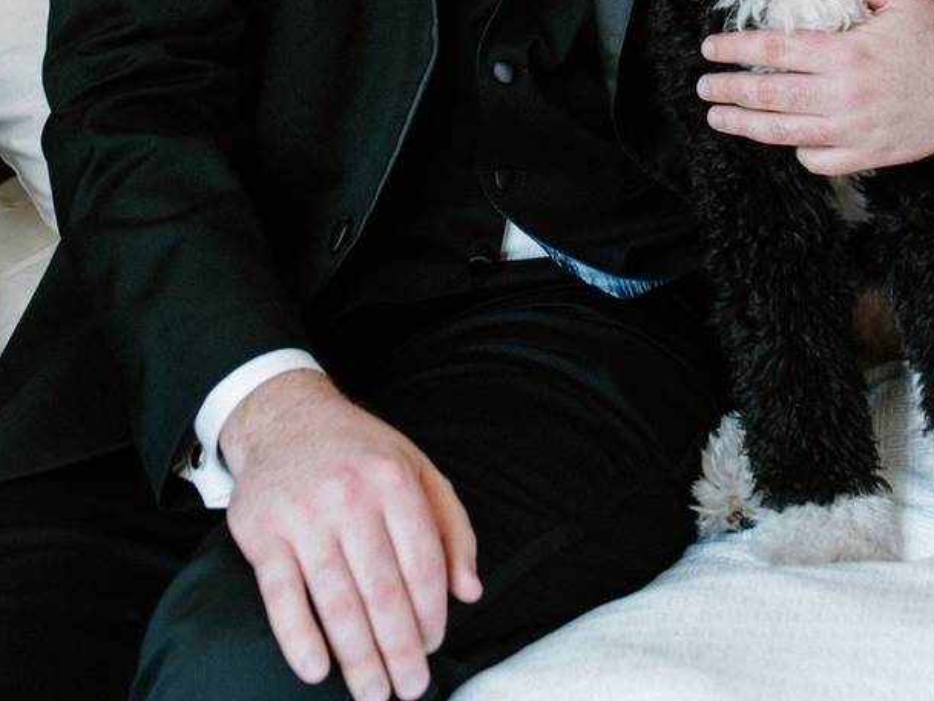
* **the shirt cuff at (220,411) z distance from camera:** 112 cm
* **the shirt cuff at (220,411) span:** 8 cm
